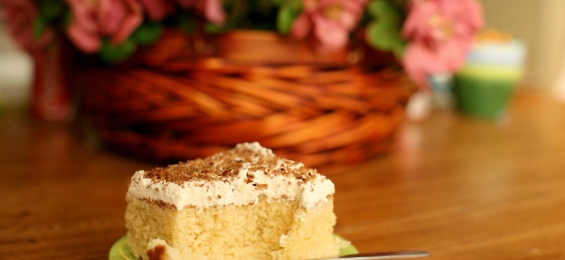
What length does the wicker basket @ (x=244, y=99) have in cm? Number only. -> 30.9
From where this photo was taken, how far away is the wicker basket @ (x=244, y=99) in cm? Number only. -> 76.7
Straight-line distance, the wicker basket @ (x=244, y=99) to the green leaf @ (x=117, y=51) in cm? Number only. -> 13.0
